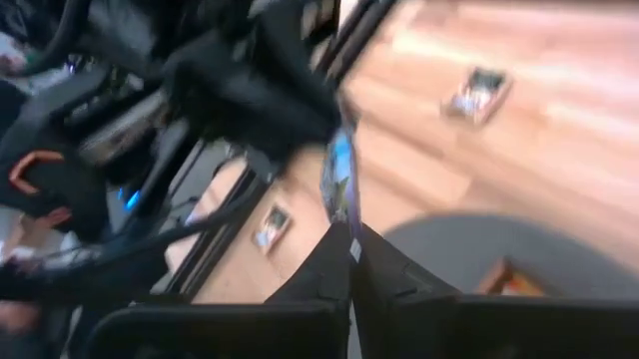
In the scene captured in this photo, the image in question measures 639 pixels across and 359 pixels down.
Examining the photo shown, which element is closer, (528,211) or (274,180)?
(528,211)

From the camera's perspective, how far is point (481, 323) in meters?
0.036

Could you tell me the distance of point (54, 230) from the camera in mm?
1743

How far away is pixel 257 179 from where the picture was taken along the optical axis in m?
0.603

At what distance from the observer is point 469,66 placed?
43.9 cm

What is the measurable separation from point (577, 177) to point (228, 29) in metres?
0.346

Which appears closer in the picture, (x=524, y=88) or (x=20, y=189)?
(x=524, y=88)

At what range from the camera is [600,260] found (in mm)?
281

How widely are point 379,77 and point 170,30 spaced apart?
1.415 feet

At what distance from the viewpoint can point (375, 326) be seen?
7.3 centimetres

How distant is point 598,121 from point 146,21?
405 millimetres

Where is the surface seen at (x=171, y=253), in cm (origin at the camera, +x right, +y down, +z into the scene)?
(-32.1, 16.0, 71.3)

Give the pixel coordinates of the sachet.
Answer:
(339,175)

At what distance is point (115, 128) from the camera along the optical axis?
5.99 inches

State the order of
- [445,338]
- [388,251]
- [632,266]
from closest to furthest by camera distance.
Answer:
[445,338]
[388,251]
[632,266]

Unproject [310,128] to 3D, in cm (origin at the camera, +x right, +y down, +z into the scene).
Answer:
(-0.3, -2.4, 14.4)

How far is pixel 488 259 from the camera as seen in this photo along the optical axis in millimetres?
335

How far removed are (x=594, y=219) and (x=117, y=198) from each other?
98.2 centimetres
